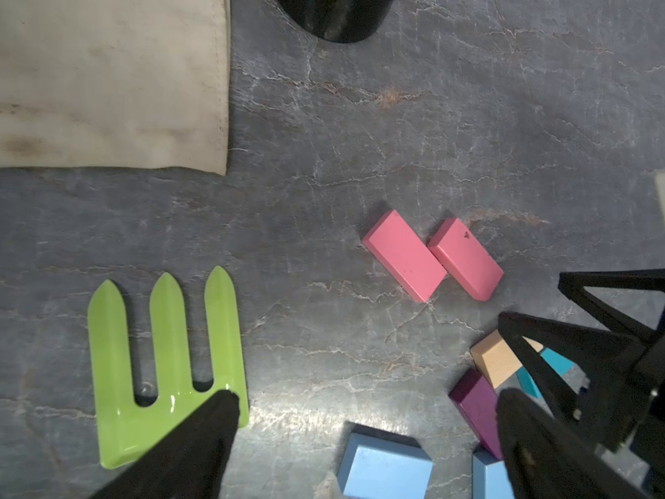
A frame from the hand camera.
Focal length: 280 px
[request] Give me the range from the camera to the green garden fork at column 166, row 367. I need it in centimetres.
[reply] ~16.3 centimetres
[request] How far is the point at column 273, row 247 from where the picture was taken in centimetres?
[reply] ~18.2 centimetres
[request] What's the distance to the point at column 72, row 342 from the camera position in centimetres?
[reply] ~15.7 centimetres
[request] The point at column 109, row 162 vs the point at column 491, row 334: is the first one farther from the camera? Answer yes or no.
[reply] no
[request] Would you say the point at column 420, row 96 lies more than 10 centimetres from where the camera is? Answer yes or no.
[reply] yes
